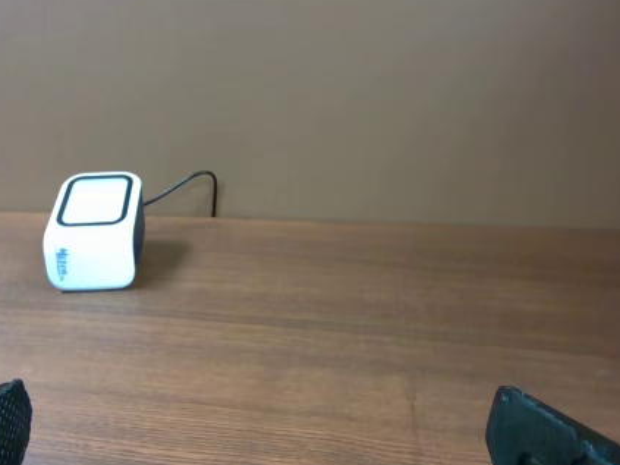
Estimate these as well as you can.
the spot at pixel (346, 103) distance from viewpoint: 57 cm
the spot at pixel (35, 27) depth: 53 cm
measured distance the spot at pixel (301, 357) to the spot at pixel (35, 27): 49 cm
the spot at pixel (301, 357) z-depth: 39 cm
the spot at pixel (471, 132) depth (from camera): 58 cm
